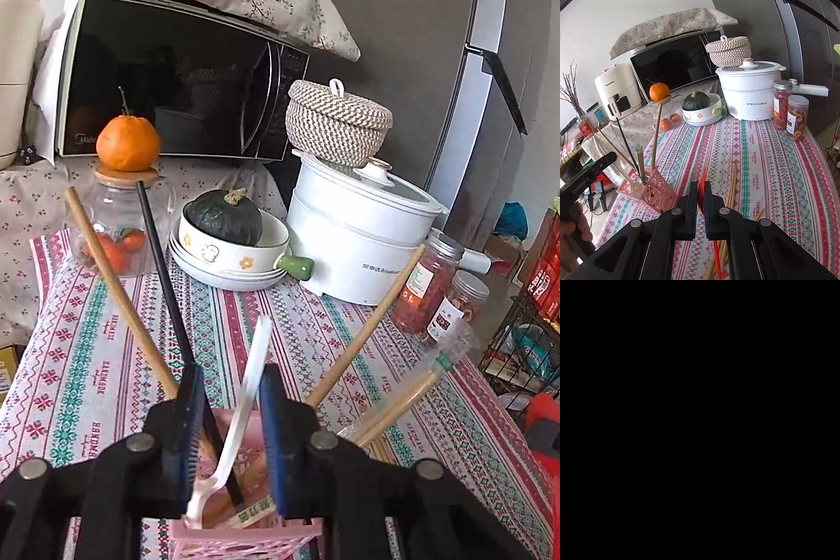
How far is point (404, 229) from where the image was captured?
442 millimetres

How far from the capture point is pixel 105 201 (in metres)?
0.369

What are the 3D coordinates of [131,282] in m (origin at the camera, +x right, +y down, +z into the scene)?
(-0.179, 0.002, 0.402)

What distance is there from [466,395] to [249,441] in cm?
35.0

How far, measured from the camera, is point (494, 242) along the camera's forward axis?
2.293 meters

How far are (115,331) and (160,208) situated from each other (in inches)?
7.28

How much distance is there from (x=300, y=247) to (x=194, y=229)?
0.524 feet

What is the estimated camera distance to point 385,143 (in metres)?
0.711

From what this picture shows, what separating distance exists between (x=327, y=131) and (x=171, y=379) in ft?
1.395

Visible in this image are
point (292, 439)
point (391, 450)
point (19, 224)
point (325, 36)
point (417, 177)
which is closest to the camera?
point (292, 439)

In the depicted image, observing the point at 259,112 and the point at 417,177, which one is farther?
the point at 417,177

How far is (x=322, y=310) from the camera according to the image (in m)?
0.484

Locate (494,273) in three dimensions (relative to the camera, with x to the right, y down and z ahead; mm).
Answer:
(1578, -48, 2229)

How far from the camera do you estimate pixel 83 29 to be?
0.314m

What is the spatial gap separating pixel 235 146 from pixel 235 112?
67mm

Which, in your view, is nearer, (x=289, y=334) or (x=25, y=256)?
(x=289, y=334)

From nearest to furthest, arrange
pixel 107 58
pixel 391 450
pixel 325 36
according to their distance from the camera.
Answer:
pixel 391 450 → pixel 107 58 → pixel 325 36

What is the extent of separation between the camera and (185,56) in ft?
1.456

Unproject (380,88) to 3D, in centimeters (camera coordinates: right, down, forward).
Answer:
(23.7, -42.3, 68.2)

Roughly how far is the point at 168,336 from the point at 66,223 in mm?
308

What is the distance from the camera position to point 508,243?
220.1cm

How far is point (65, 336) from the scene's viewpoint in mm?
291

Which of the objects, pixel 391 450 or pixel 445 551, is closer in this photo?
pixel 445 551
